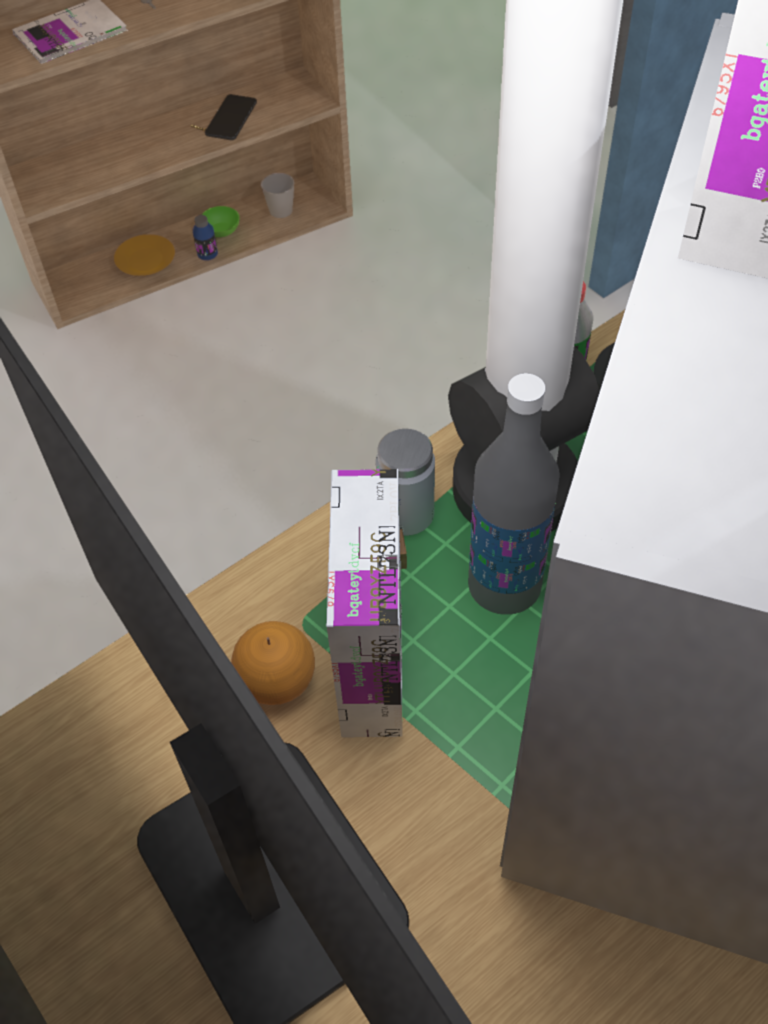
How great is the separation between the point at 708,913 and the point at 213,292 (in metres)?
2.057

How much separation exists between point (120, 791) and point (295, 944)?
0.221 meters

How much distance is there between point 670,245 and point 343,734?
1.847 ft

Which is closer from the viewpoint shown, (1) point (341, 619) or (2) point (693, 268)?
(2) point (693, 268)

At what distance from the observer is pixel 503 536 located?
1051 millimetres

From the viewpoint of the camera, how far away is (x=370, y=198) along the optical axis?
2.858m

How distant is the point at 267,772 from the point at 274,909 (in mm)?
418

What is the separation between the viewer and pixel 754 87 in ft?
2.018

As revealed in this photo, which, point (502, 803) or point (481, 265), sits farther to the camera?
point (481, 265)

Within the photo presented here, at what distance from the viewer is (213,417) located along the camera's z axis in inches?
96.48

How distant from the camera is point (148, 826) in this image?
3.384ft

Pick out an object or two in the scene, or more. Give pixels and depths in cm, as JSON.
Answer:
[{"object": "jar", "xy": [412, 476], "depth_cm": 113.7}, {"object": "box", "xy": [365, 602], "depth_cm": 92.8}]

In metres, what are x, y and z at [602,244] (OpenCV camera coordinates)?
(0.482, -0.590, 2.524)

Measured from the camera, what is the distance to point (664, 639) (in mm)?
621

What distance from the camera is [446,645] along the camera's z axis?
114.2 cm

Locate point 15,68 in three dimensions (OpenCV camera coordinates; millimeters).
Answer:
(-697, -838, 2164)

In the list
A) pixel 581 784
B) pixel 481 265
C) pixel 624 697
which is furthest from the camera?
pixel 481 265

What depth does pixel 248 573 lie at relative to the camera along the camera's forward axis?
47.21 inches
